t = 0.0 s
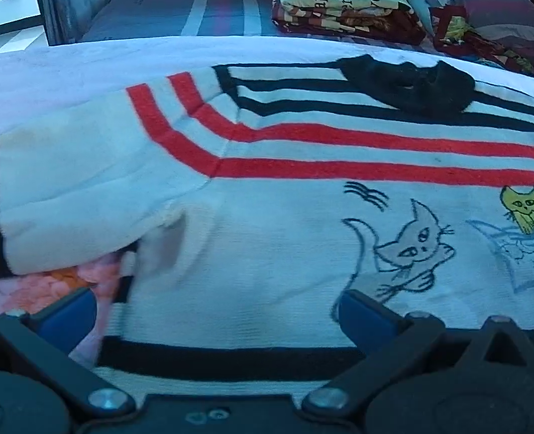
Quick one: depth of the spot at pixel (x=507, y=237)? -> ~21.4 centimetres
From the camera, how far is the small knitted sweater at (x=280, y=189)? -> ~23.0 centimetres
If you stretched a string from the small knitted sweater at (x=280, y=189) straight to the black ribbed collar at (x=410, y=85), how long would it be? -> ~20.4 centimetres
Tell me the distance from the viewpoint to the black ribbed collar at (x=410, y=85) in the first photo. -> ~33.4 centimetres
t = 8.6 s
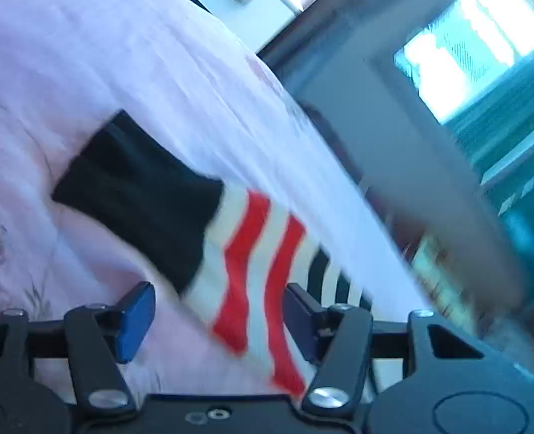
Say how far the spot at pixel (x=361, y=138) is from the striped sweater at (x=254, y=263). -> ~166.5 centimetres
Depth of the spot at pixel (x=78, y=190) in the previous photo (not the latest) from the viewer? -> ~21.4 centimetres
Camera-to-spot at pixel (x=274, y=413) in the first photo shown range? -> ~6.0 centimetres
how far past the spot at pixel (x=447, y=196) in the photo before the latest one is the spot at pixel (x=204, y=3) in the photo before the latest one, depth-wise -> ~105.1 centimetres
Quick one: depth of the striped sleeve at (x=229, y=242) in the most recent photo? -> ~22.3 centimetres
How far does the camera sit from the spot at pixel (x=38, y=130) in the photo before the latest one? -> ~25.6 centimetres
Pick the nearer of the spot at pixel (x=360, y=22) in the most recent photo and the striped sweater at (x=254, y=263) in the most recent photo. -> The striped sweater at (x=254, y=263) in the most recent photo
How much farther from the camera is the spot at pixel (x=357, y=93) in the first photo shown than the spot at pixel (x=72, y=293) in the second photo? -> 18.6 centimetres
